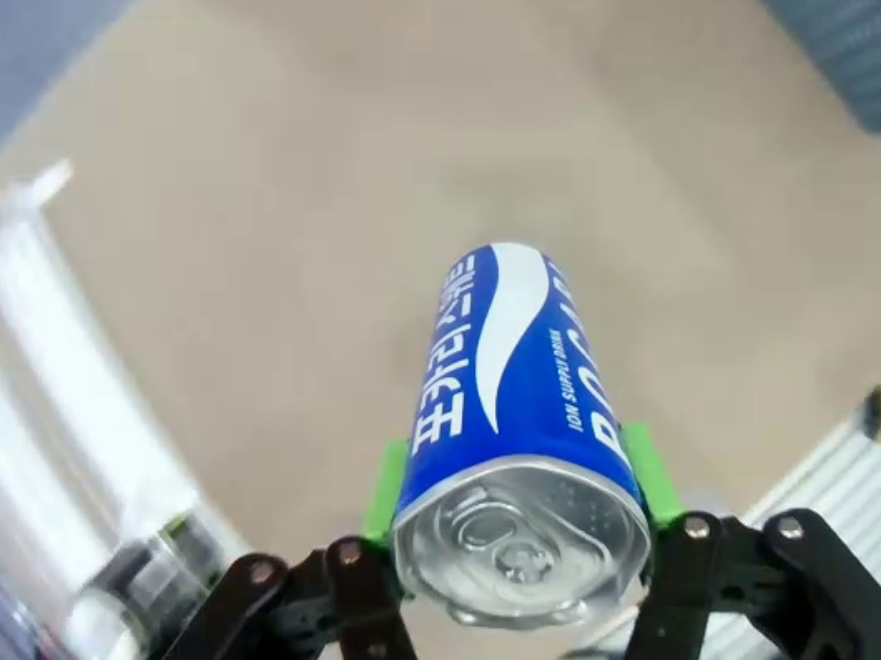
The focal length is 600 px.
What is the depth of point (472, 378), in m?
0.14
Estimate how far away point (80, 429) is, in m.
0.38
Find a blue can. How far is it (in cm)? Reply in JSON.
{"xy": [519, 529], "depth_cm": 10.7}
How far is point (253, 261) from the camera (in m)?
0.38
